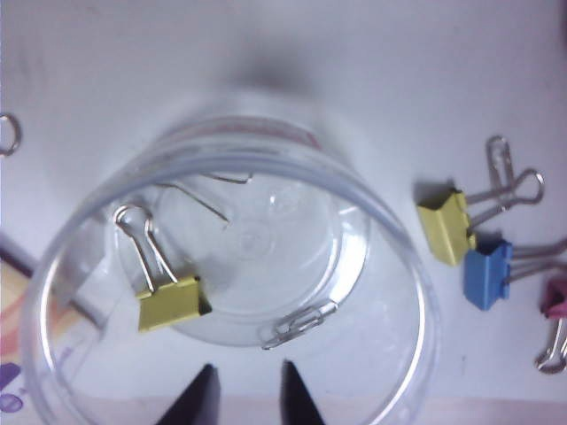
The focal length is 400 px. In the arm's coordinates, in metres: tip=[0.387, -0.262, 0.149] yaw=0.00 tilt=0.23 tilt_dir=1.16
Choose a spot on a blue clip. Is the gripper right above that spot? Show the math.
Blue clip: at (487, 265)
Spot straight below the gripper: (252, 260)
Gap right in the picture ≈ 0.090 m
Gap up in the picture ≈ 0.002 m
Picture right, in the arm's axes = (cos(yaw), sin(yaw)) = (cos(0.00), sin(0.00)) = (1.000, 0.000)
Picture up, in the arm's axes = (-sin(yaw), cos(yaw)) = (0.000, 1.000)
Move = gap right × picture right + gap up × picture up = 0.090 × (1.000, 0.000) + 0.002 × (0.000, 1.000) = (0.090, 0.002) m
Goal = tip + move = (0.387, -0.262) + (0.090, 0.002) = (0.477, -0.260) m
Length of the move = √(0.090² + 0.002²) = 0.090 m
Lined up (within 0.02 m)? 0.090 ≥ 0.02, so no
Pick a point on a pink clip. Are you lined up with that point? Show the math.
Pink clip: at (552, 305)
Spot straight below the gripper: (252, 260)
Gap right in the picture ≈ 0.126 m
Gap up in the picture ≈ -0.020 m
Picture right, in the arm's axes = (cos(yaw), sin(yaw)) = (cos(0.00), sin(0.00)) = (1.000, 0.000)
Picture up, in the arm's axes = (-sin(yaw), cos(yaw)) = (0.000, 1.000)
Move = gap right × picture right + gap up × picture up = 0.126 × (1.000, 0.000) + (-0.020) × (0.000, 1.000) = (0.126, -0.020) m
Goal = tip + move = (0.387, -0.262) + (0.126, -0.020) = (0.513, -0.282) m
Length of the move = √(0.126² + (-0.020)²) = 0.128 m
Lined up (within 0.02 m)? 0.128 ≥ 0.02, so no
